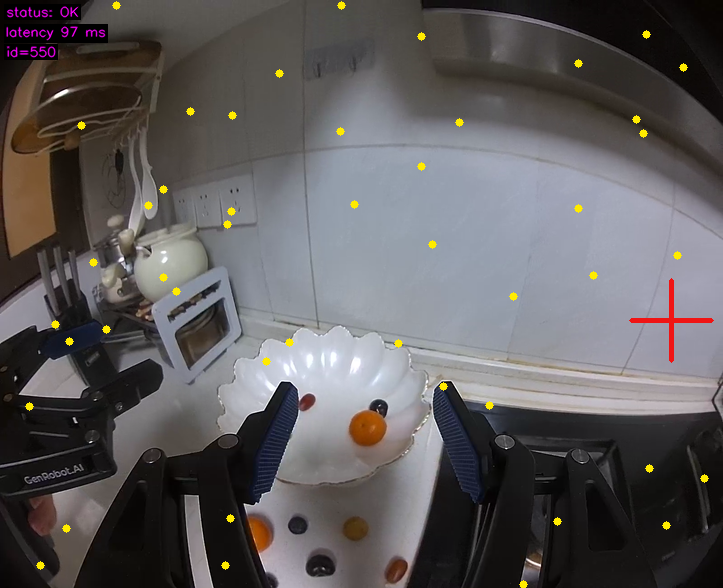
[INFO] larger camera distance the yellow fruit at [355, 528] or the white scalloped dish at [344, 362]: the white scalloped dish
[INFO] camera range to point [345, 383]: 440 mm
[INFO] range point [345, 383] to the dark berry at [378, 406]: 89 mm
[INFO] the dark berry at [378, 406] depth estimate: 369 mm
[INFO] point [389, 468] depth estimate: 311 mm
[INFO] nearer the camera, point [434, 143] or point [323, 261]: point [434, 143]
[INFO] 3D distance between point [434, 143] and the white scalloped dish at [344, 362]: 360 mm
